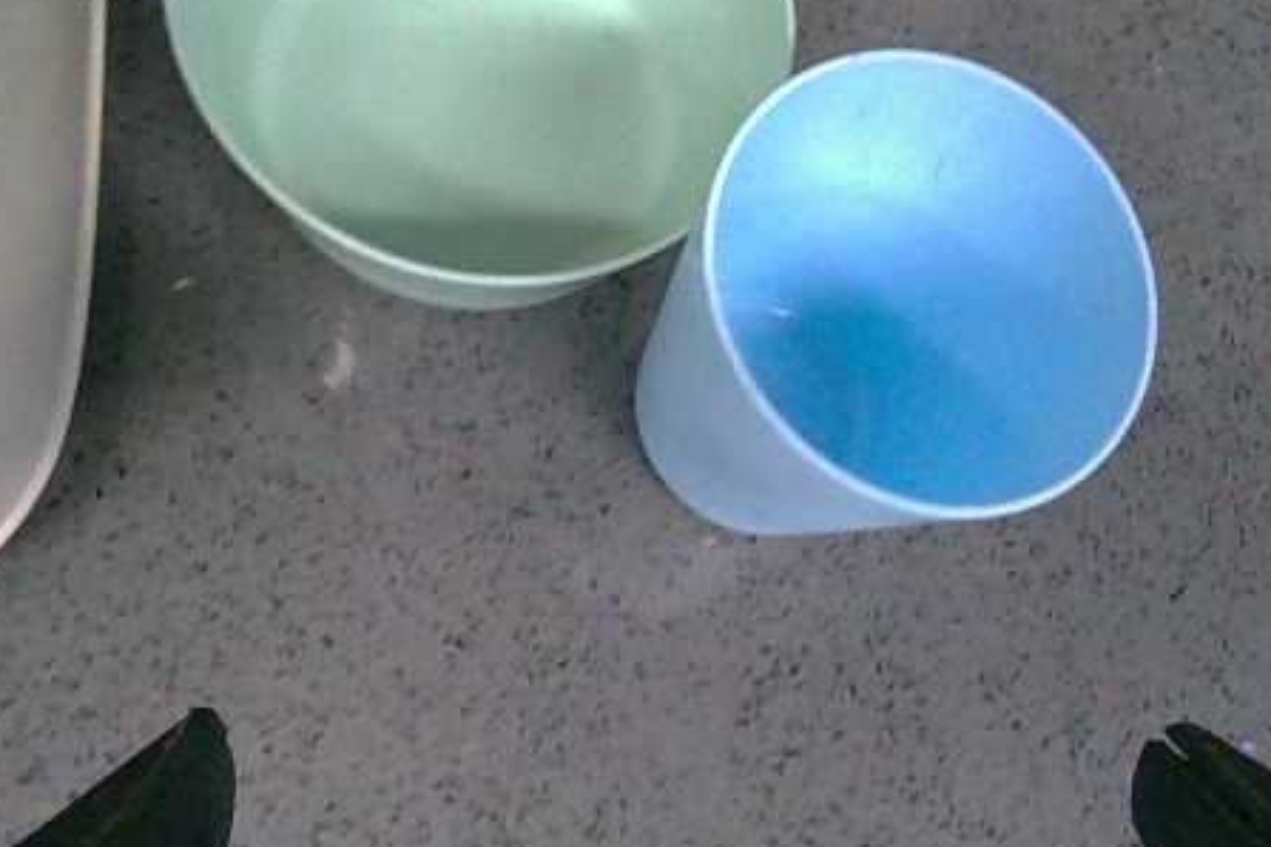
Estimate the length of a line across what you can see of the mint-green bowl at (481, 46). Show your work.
Actual size ≈ 11.4 cm
Opposite edges: (180, 65), (789, 65)
Size in pixels = 789 - 180 = 609 px
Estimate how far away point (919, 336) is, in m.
0.233
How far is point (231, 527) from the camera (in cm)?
22.7
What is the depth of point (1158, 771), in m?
0.098
